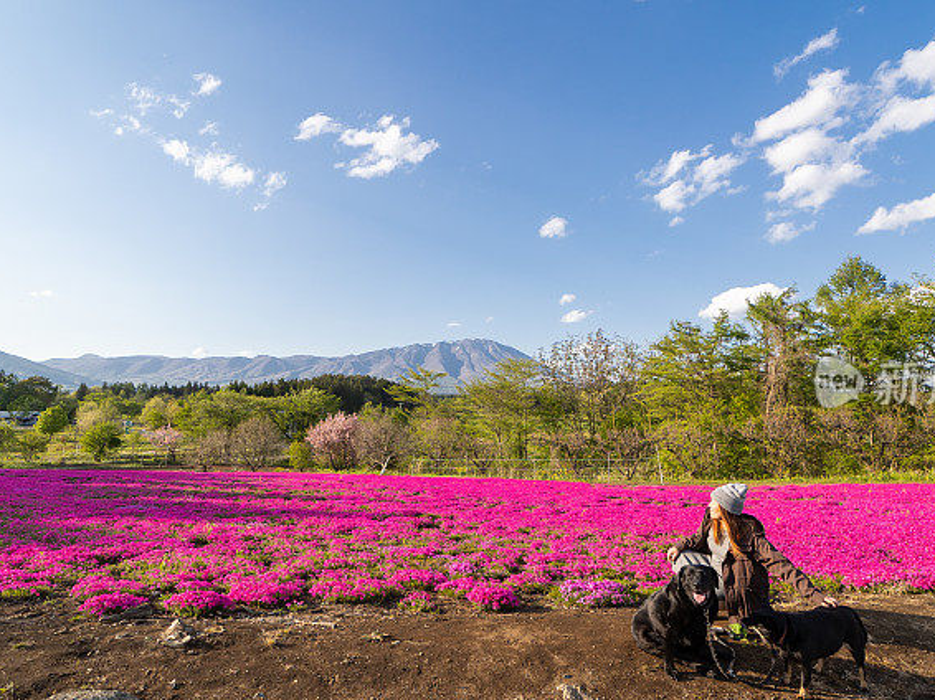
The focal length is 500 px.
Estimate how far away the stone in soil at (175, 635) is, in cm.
508.6
